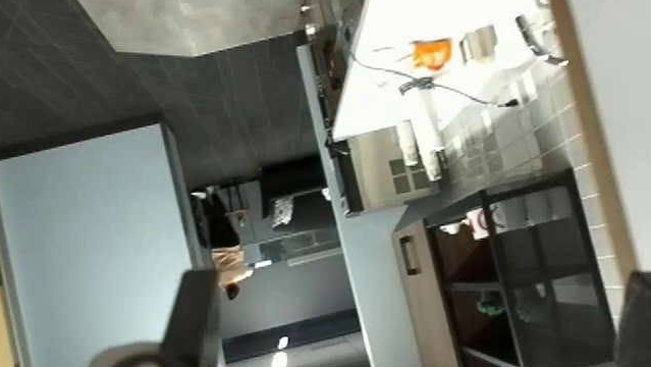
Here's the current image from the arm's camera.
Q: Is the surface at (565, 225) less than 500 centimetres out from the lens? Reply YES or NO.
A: YES
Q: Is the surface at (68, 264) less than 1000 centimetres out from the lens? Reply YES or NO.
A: YES
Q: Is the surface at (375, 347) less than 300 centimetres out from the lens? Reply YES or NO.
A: NO
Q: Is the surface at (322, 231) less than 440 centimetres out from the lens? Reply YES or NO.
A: NO
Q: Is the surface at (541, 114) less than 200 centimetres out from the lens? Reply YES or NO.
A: NO
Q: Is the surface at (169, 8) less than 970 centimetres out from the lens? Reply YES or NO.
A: YES
